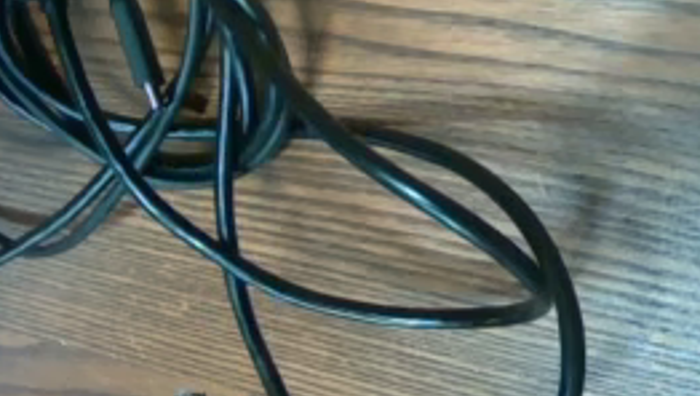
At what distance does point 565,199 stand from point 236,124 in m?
0.09

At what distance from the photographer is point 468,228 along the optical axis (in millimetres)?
196

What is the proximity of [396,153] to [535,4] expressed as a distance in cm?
5.5

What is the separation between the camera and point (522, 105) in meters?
0.20

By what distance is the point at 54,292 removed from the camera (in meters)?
0.32

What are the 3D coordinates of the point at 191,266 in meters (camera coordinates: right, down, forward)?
(-0.048, 0.020, 0.279)

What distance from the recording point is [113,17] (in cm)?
23.7

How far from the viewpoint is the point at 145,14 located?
9.66 inches

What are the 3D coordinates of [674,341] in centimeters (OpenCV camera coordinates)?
(7.8, 3.4, 20.2)

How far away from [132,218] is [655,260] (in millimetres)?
164

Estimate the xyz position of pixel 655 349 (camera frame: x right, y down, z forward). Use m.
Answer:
(0.074, 0.036, 0.206)

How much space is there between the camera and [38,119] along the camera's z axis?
0.840ft

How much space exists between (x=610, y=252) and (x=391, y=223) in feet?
0.19

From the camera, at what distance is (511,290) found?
0.22 meters

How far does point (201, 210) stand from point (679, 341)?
0.453 feet

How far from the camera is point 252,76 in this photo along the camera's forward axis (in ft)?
0.71

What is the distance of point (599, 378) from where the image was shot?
217mm

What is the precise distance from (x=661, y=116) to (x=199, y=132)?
0.12 meters
